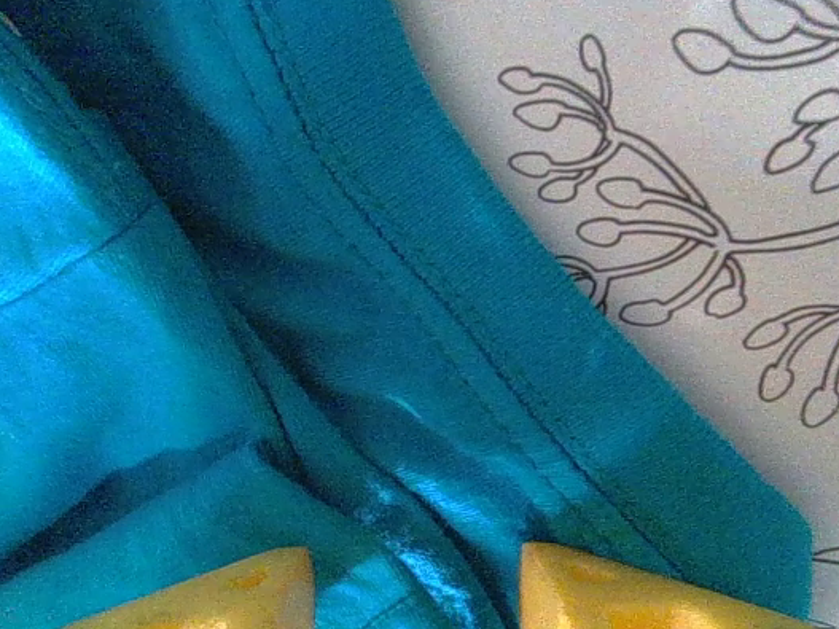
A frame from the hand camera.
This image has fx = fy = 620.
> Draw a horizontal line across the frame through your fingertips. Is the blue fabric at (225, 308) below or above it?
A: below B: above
B
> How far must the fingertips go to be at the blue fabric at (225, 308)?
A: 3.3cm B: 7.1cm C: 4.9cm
C
